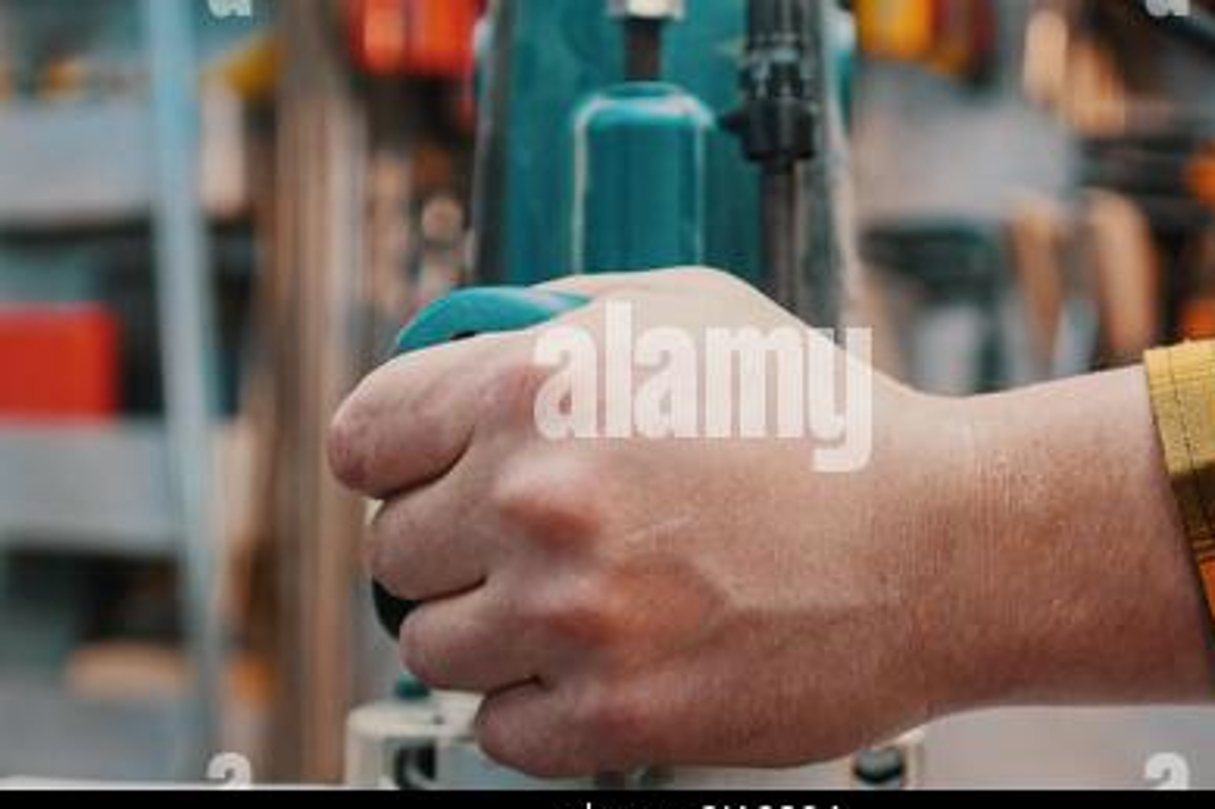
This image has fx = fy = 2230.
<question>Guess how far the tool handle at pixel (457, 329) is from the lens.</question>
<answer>The depth is 17.6 in.</answer>
